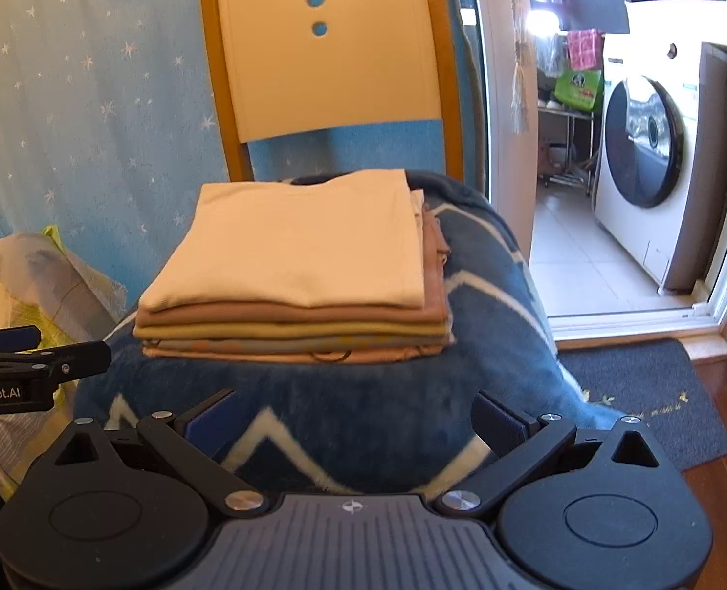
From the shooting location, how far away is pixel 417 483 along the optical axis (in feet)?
0.583

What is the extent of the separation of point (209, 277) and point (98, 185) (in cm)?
49.6

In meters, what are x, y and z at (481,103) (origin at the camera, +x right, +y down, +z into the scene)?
(0.157, -0.255, 0.417)

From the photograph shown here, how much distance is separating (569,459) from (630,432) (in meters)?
0.018

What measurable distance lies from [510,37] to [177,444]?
553 millimetres

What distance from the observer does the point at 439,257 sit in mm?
258

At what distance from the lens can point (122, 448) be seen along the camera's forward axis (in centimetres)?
6.9

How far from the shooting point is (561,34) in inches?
40.58

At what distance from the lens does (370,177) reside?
1.039ft

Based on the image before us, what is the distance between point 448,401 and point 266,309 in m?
0.124

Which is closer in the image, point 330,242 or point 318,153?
point 330,242

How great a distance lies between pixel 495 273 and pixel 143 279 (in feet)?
2.046

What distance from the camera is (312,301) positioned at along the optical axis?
216 mm

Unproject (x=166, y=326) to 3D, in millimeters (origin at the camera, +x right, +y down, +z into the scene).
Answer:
(-149, 23, 247)

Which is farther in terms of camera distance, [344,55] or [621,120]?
[621,120]

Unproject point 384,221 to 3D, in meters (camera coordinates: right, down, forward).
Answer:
(0.015, -0.054, 0.263)

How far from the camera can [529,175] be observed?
0.510 metres

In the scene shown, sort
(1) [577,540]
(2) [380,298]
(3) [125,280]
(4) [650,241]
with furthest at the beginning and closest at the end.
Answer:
(4) [650,241]
(3) [125,280]
(2) [380,298]
(1) [577,540]

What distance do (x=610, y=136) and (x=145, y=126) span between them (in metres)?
1.314

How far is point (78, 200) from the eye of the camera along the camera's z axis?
510 mm

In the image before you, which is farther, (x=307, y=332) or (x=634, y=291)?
(x=634, y=291)

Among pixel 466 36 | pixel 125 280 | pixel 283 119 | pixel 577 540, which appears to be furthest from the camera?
pixel 125 280

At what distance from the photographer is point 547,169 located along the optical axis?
1628 mm
